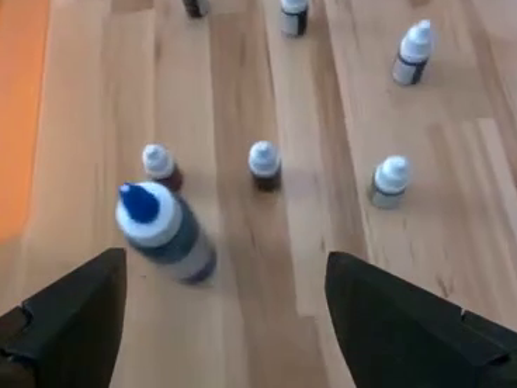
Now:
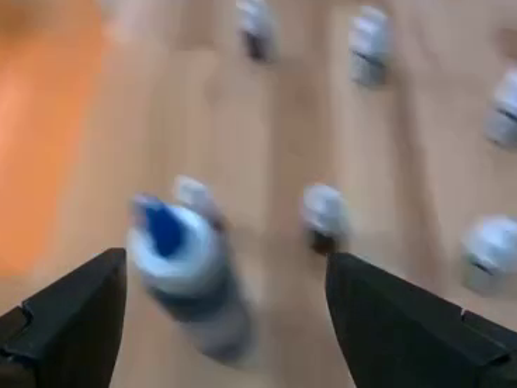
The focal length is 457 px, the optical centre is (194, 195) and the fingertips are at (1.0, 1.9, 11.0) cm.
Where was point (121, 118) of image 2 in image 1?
[77, 85]
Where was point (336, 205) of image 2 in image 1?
[274, 154]
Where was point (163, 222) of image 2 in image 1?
[137, 199]
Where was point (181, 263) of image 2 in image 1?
[155, 225]
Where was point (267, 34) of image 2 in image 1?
out of view
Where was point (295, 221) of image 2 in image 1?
[241, 166]
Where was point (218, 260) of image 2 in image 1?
[185, 216]
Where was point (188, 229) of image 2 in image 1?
[156, 200]
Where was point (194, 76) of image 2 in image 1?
[138, 37]
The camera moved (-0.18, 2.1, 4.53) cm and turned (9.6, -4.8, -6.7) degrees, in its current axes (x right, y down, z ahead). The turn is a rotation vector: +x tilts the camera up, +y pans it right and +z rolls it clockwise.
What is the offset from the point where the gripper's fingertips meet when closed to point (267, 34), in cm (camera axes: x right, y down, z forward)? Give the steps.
Same point in image 1: out of view, so can't triangulate
Estimated depth ≈ 31.4 cm
Right of the camera = (x - centre x) × depth / focal length = (267 - 194) × 31.4 / 457 = 5.0 cm
Down from the camera = (y - centre y) × depth / focal length = (34 - 195) × 31.4 / 457 = -11.1 cm
Offset = (right, down, depth) - fingertips = (5.0, -11.1, 31.4) - (1.0, 1.9, 11.0) = (4.0, -13.0, 20.4) cm
Between the fingers? no
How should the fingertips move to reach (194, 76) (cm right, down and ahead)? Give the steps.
Same point in image 1: (138, 37)
Lens distortion: small
Without the rotation = (138, 37) rotated by (-9.6, 4.8, 6.7) degrees = (192, 116)
Shift in y = 116 - 76 = 40 px
Pixels from centre = 116 - 195 = -79 px
Depth = (focal length × move down - pixels from centre × move ahead) / shift = (457 × 2.1 - (-79) × 4.53) / 40 = (959.7 - (-357.87)) / 40 = 1317.57 / 40 = 32.9 cm
Right of the camera = (x - centre x) × depth / focal length = (194 - 194) × 32.9 / 457 = 0.0 cm
Down from the camera = (y - centre y) × depth / focal length = (76 - 195) × 32.9 / 457 = -8.6 cm
Offset = (right, down, depth) - fingertips = (0.0, -8.6, 32.9) - (1.0, 1.9, 11.0) = (-1.0, -10.5, 21.9) cm
Between the fingers? no
